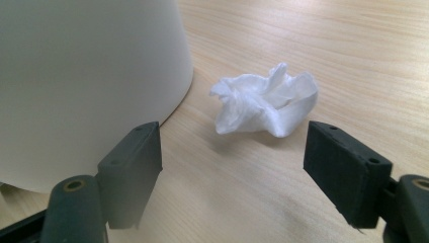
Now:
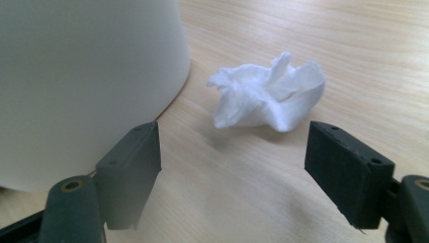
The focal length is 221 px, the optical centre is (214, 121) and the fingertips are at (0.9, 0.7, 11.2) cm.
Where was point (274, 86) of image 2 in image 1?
[272, 94]
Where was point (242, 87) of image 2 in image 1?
[242, 96]
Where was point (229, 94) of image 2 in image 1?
[229, 103]
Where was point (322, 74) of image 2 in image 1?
[315, 84]
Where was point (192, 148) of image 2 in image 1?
[196, 152]
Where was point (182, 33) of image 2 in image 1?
[185, 42]
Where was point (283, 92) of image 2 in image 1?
[280, 100]
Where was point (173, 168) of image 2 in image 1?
[178, 171]
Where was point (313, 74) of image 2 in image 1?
[307, 84]
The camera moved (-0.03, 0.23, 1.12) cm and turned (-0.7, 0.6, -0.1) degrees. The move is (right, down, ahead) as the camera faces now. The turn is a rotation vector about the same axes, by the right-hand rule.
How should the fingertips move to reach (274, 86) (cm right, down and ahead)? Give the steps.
Match in image 1: (272, 94)
Lens distortion: small
With the camera's turn undone = (272, 94) rotated by (0.7, -0.6, 0.1) degrees = (270, 91)
Parallax in y = 91 - 86 = 5 px, too small to triangulate
Depth by eye ≈ 16.4 cm
Right of the camera = (x - centre x) × depth / focal length = (274 - 214) × 16.4 / 221 = 4.5 cm
Down from the camera = (y - centre y) × depth / focal length = (86 - 121) × 16.4 / 221 = -2.6 cm
Offset = (right, down, depth) - fingertips = (4.5, -2.6, 16.4) - (0.9, 0.7, 11.2) = (3.6, -3.3, 5.2) cm
Between the fingers? no
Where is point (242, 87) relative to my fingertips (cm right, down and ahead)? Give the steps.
Match in image 1: (242, 96)
Lens distortion: small
With the camera's turn undone = (242, 96) rotated by (0.7, -0.6, 0.1) degrees = (240, 93)
Parallax in y = 93 - 87 = 6 px, too small to triangulate
Depth by eye ≈ 14.8 cm
Right of the camera = (x - centre x) × depth / focal length = (242 - 214) × 14.8 / 221 = 1.9 cm
Down from the camera = (y - centre y) × depth / focal length = (87 - 121) × 14.8 / 221 = -2.3 cm
Offset = (right, down, depth) - fingertips = (1.9, -2.3, 14.8) - (0.9, 0.7, 11.2) = (1.0, -3.0, 3.6) cm
Between the fingers? no
